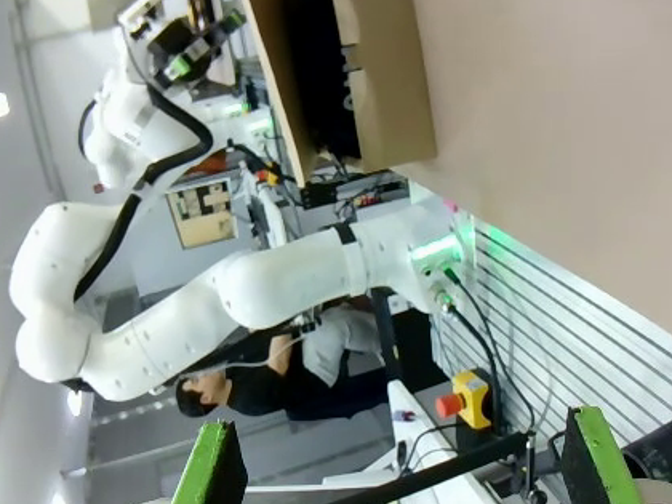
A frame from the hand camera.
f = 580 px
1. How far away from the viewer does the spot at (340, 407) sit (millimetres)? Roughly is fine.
about 3146 mm
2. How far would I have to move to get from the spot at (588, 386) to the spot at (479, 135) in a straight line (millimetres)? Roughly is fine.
about 372 mm
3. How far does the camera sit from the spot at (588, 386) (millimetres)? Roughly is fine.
about 678 mm
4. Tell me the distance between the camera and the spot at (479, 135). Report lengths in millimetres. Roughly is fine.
about 518 mm
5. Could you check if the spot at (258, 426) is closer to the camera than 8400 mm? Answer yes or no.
yes
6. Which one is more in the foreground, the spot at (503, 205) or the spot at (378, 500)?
the spot at (503, 205)
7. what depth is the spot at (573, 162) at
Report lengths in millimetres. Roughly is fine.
about 394 mm
